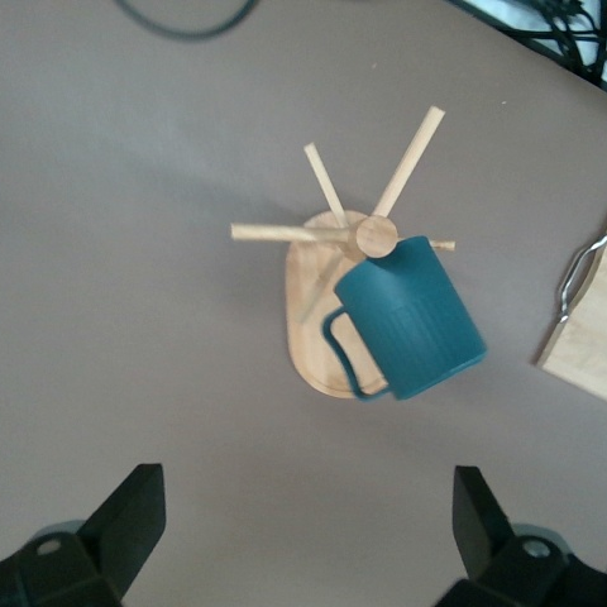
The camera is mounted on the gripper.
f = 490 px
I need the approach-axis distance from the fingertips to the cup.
0.171 meters.

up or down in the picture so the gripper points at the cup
Up.

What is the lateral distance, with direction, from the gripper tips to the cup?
Right: 0.060 meters.

